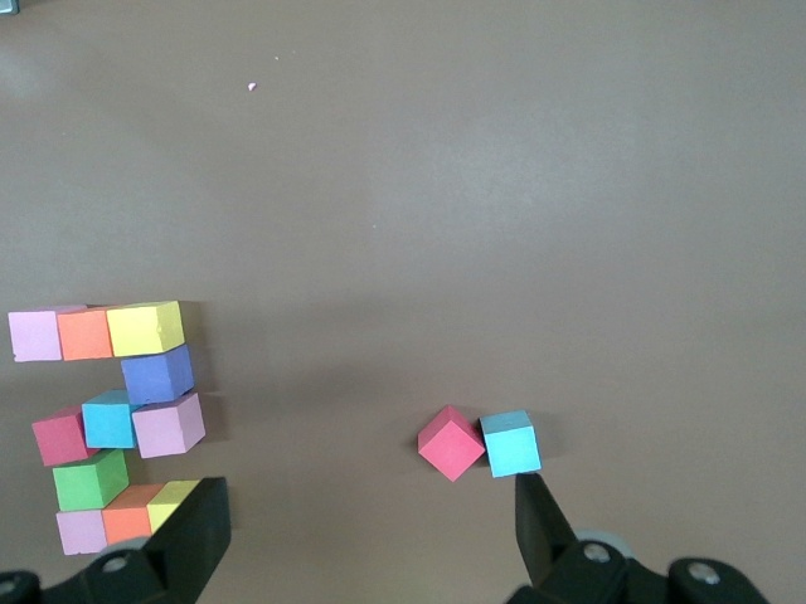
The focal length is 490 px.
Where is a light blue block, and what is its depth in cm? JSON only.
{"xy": [510, 434], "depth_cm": 60.0}
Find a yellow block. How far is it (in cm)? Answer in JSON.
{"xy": [141, 327], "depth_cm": 58.9}
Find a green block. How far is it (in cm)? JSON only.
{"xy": [88, 483], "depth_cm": 61.9}
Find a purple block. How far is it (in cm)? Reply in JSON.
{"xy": [34, 330], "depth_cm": 58.8}
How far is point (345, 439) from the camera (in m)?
0.664
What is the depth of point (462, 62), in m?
0.593
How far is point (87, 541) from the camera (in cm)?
63.2
